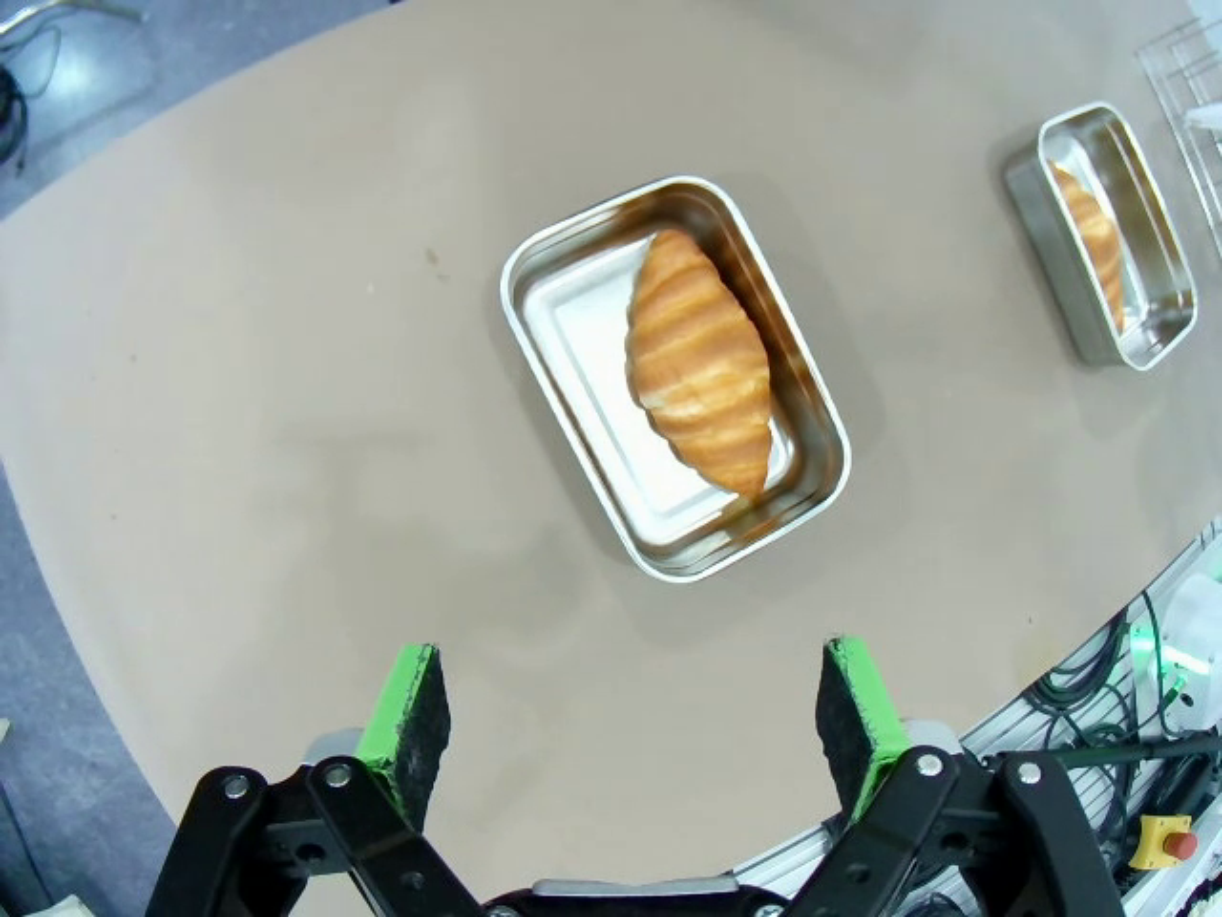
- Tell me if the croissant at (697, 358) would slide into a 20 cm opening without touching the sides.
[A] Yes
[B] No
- A
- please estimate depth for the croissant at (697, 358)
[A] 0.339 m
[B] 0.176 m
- A
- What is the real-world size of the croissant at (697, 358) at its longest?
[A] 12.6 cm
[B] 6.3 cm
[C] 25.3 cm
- A
